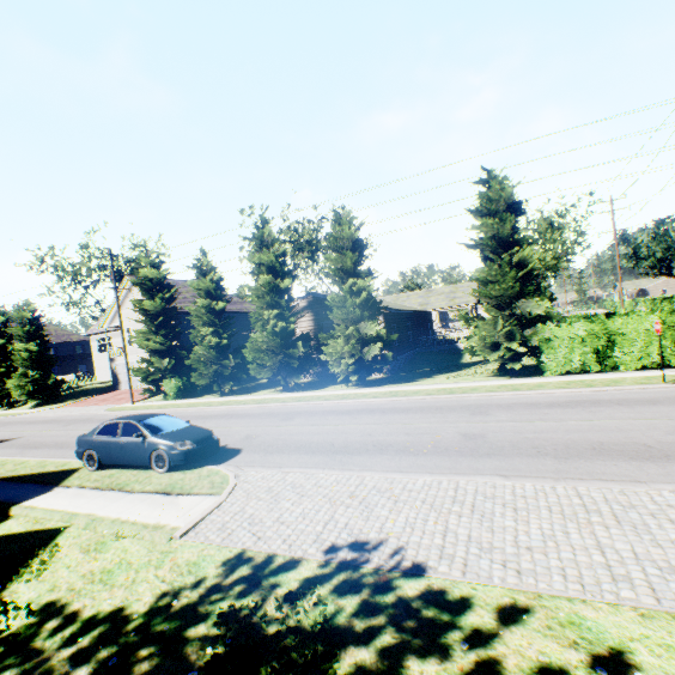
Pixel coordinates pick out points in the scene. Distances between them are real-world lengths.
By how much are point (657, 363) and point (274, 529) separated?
60.4ft

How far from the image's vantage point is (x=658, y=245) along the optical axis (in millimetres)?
57209

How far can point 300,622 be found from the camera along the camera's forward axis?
15.3ft

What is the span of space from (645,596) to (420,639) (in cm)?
270

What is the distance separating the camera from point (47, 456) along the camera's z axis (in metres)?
15.6

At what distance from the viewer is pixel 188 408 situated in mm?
23330

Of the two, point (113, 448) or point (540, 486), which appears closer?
point (540, 486)

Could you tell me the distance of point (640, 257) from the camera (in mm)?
61303

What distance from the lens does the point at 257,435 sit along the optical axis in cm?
1468

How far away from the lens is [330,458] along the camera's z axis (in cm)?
1070

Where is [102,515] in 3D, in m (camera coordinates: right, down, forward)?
(-5.39, 4.08, 8.53)

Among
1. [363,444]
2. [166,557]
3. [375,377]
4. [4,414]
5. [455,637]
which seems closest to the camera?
[455,637]

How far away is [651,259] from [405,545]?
69684 mm

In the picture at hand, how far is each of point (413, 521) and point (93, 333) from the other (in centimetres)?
5238

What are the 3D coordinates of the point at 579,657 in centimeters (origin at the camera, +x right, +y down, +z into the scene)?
(242, 321, 383)

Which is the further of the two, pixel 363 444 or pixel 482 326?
pixel 482 326

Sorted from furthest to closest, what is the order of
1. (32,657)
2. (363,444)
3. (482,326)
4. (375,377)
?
(375,377), (482,326), (363,444), (32,657)

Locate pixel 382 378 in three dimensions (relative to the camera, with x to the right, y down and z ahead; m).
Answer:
(3.03, 2.85, 26.15)

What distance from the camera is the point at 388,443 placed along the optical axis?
11.5 metres

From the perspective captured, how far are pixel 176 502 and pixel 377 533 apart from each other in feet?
16.5

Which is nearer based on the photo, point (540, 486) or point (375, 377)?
point (540, 486)

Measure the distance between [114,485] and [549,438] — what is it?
1199 centimetres

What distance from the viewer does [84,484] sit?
431 inches
